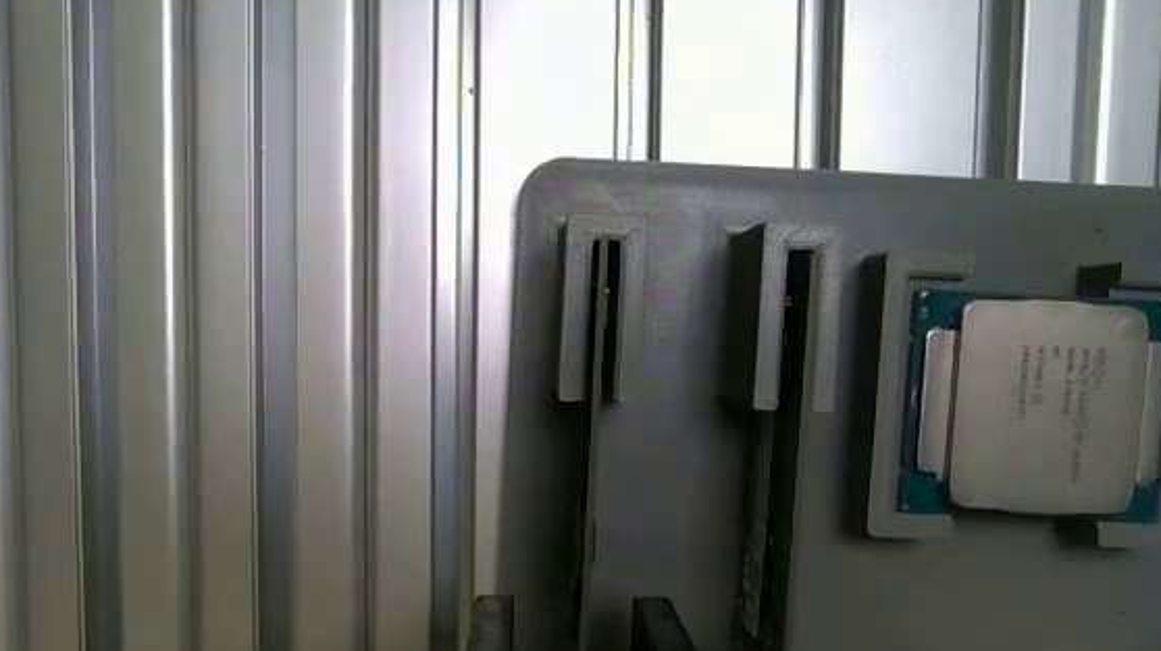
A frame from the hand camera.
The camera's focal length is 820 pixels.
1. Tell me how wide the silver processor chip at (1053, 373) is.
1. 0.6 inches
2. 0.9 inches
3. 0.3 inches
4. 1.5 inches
4
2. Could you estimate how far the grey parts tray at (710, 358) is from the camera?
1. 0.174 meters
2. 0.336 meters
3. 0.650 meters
1
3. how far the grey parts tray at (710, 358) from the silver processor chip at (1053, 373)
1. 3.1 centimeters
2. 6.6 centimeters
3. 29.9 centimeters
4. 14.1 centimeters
2
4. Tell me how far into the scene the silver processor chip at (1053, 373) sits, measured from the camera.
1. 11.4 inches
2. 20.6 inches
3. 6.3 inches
3
